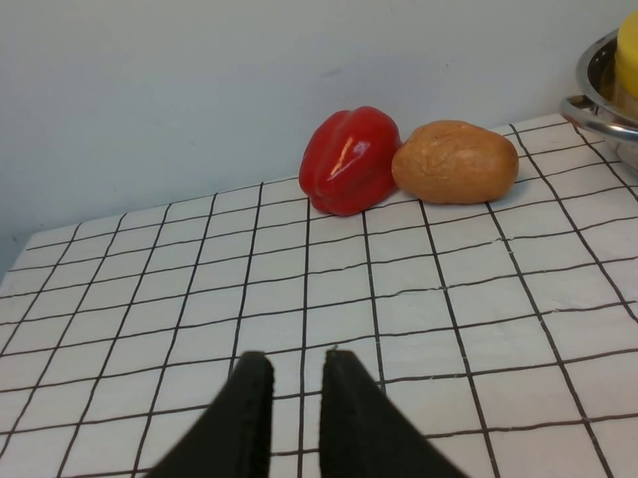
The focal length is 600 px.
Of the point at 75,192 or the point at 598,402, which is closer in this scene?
the point at 598,402

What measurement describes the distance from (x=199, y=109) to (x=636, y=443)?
16.28 inches

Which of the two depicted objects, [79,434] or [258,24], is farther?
[258,24]

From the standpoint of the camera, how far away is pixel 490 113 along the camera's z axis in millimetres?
559

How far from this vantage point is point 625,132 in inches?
14.65

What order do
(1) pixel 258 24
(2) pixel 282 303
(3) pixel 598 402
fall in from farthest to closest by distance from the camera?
(1) pixel 258 24 → (2) pixel 282 303 → (3) pixel 598 402

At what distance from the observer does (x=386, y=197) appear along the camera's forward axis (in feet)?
1.627

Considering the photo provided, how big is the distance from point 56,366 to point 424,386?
25.2 cm

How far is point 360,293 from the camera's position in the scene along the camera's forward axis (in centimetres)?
40.3

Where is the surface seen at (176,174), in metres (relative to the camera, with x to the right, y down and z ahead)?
(-0.136, -0.062, 0.566)

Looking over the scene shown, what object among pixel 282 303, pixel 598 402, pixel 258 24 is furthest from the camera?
pixel 258 24

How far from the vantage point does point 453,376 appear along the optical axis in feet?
1.085

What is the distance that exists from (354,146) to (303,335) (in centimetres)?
16.4

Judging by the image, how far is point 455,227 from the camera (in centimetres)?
44.3

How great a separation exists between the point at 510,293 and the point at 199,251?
244mm

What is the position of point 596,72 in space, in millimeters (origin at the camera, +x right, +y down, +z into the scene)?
(199, -120, 448)

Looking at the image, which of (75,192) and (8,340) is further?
(75,192)

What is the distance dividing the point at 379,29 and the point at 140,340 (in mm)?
321

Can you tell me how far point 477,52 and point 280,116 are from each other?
18.0cm

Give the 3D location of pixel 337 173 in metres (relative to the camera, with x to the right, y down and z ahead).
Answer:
(0.014, -0.051, 0.468)

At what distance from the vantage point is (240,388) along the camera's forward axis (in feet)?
0.315

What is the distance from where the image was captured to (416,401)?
1.055 feet

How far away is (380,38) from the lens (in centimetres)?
52.0
